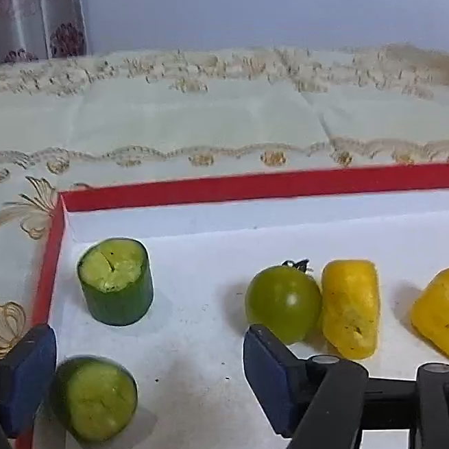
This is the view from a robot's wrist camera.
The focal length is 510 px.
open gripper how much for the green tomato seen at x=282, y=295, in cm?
3.4 cm.
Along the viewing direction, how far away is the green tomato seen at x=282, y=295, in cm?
21.2 cm.
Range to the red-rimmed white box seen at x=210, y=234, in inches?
11.6 in.
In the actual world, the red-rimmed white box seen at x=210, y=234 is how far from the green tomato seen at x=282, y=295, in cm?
8.8 cm.
